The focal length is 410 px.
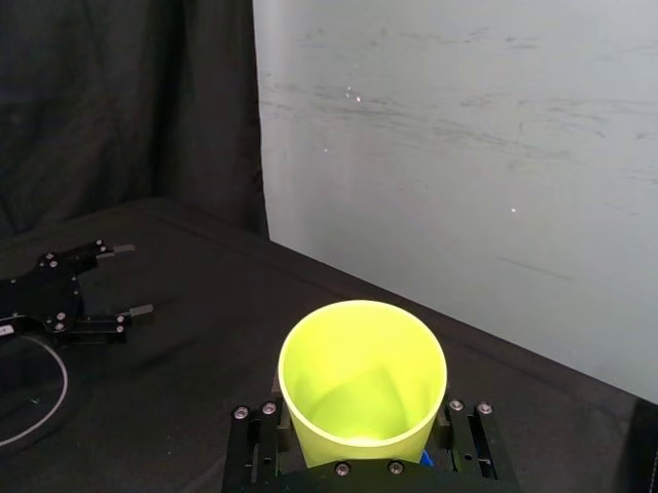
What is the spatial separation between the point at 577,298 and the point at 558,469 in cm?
38.6

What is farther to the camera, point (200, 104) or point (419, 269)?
point (419, 269)

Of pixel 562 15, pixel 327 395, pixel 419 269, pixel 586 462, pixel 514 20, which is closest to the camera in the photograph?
pixel 327 395

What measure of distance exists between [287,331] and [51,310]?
223 millimetres

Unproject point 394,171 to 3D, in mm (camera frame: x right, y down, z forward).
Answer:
(115, -154, 758)

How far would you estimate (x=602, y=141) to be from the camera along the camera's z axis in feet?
1.73

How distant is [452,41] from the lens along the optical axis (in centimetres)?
60.6

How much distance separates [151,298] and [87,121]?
36.7cm

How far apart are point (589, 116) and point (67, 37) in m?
0.76

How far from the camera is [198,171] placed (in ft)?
2.57

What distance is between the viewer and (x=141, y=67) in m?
0.68

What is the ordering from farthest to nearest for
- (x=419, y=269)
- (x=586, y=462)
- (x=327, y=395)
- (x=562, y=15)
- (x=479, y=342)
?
(x=419, y=269)
(x=562, y=15)
(x=479, y=342)
(x=586, y=462)
(x=327, y=395)

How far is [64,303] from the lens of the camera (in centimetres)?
32.5

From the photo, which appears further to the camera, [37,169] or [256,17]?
[256,17]

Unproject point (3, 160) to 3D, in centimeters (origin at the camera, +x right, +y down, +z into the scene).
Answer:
(-51.1, -14.3, 62.2)

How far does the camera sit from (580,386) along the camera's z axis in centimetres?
37.9

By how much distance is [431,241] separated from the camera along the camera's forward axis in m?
0.76

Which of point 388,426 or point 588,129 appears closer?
point 388,426

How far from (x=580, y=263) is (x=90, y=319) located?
628mm

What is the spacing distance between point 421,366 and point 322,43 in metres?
0.74

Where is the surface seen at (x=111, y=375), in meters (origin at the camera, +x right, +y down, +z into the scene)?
(-0.218, 0.121, 0.395)

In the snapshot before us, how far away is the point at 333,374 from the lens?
18.3 cm

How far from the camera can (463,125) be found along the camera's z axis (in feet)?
2.10
